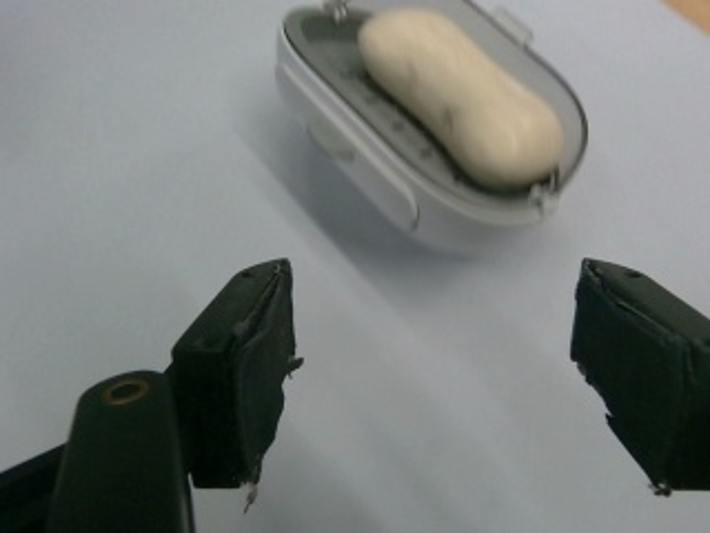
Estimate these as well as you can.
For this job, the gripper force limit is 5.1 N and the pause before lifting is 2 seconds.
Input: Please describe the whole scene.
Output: An open grey-and-white container with rounded ends holds a smooth, elongated beige object. Two dark gripper fingers with worn edges reach in from the lower left and right, and the space between them is empty.
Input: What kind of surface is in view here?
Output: It is a plain, pale, smooth-looking flat surface.
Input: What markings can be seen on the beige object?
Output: A few small darker spots
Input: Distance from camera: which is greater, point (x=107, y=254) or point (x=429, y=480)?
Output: Point (x=107, y=254)
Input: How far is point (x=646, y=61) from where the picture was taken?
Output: 0.256 m
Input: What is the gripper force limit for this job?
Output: 5.1 N
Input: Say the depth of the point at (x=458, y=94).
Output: 0.173 m
